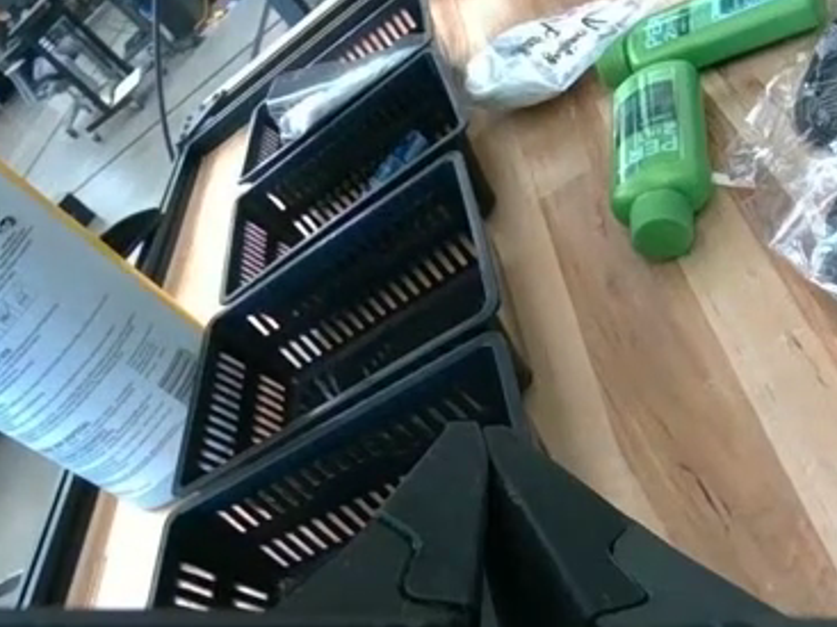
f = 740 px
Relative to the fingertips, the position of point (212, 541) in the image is lower.
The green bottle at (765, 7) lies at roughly 306 mm from the camera.
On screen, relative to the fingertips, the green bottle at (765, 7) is higher.
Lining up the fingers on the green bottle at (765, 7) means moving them 134 mm to the right and 83 mm up.
